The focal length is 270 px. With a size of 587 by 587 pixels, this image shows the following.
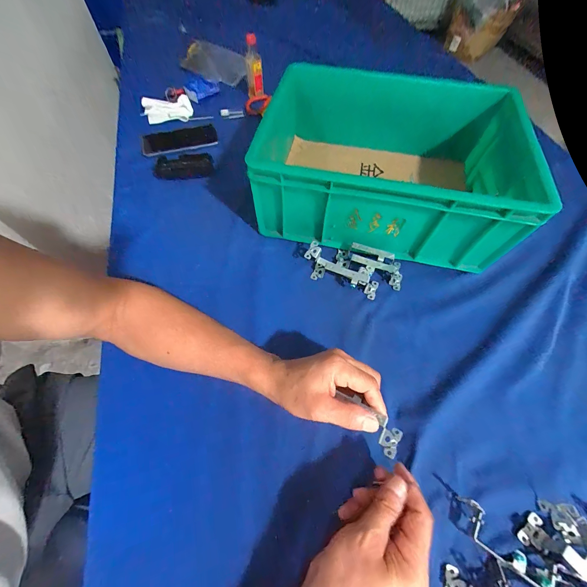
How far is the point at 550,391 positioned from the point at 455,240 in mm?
233

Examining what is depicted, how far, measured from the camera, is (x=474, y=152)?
52.4 centimetres

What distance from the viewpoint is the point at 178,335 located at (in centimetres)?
31.7

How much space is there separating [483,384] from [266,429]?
343 mm

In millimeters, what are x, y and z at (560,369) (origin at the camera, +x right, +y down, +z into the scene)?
(365, 103, 364)

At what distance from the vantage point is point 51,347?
1.040 m

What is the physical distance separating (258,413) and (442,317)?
1.143 ft

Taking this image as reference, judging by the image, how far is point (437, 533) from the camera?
283mm

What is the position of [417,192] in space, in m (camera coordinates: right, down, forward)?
(0.156, -0.128, 0.336)

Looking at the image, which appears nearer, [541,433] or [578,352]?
[541,433]

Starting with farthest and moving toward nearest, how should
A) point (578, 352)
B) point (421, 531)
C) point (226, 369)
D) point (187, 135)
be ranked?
1. point (187, 135)
2. point (578, 352)
3. point (226, 369)
4. point (421, 531)

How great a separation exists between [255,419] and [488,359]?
1.244ft

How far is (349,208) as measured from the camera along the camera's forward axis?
38.2 centimetres

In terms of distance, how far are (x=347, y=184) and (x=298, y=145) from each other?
0.283 m

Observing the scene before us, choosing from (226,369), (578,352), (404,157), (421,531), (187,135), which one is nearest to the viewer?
(421,531)

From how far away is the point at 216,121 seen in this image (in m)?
0.629

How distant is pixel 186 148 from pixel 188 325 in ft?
1.378

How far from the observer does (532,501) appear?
0.293m

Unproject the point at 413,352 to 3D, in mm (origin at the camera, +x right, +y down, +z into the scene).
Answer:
(168, 82, 371)

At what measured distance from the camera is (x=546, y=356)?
0.370m

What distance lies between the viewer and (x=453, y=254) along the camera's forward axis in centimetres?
42.3

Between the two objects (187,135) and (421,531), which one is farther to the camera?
(187,135)

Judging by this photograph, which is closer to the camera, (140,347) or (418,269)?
(140,347)
